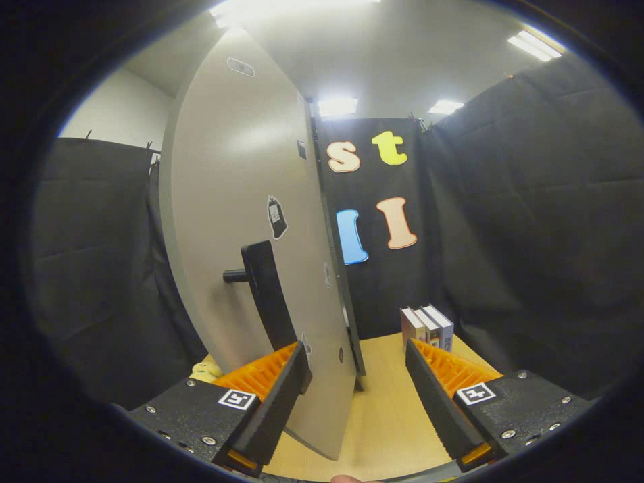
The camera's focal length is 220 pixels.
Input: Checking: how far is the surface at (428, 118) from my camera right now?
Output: Its depth is about 48.9 inches.
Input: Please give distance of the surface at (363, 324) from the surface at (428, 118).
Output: The distance is about 64.8 inches.
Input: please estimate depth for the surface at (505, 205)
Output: 25.5 inches.
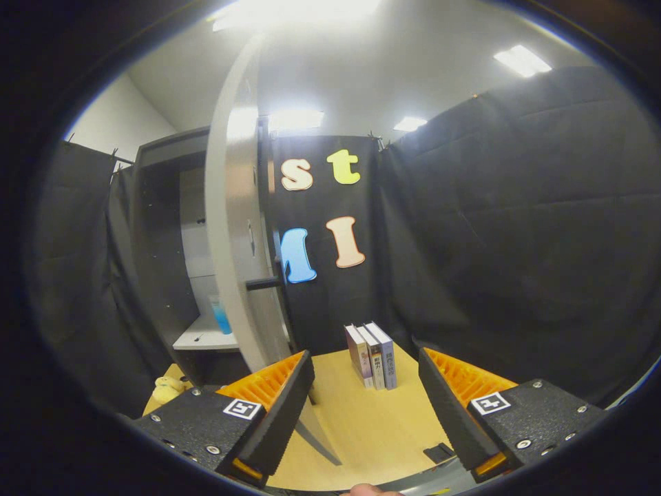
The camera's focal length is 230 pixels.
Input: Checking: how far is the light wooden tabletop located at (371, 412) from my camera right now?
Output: Its depth is about 19.2 inches.
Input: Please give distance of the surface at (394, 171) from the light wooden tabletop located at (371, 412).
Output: The distance is about 53.5 inches.
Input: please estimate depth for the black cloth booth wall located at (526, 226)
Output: 20.2 inches.
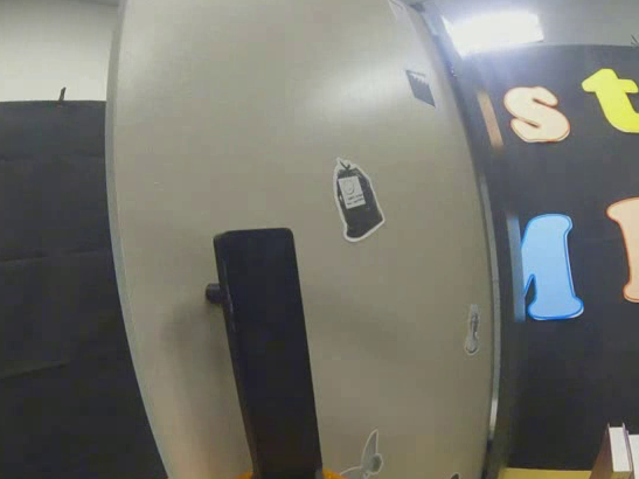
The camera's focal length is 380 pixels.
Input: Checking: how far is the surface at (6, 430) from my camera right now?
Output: Its depth is about 27.0 inches.
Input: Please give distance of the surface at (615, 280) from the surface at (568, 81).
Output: The distance is about 28.0 inches.
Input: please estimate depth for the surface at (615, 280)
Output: 30.8 inches.
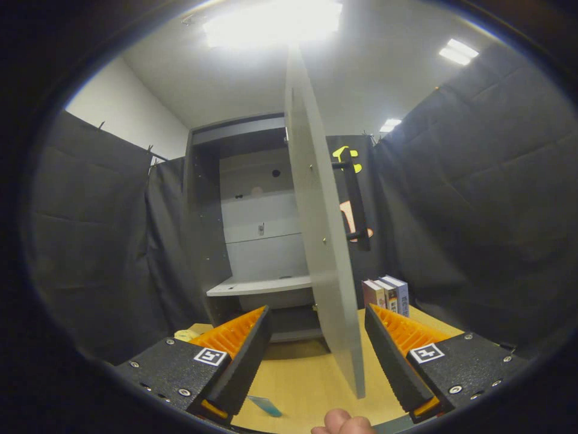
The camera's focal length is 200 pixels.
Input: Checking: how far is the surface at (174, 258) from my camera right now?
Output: Its depth is about 41.0 inches.
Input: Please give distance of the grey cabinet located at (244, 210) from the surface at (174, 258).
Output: The distance is about 25.3 inches.
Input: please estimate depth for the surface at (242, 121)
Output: 24.2 inches.
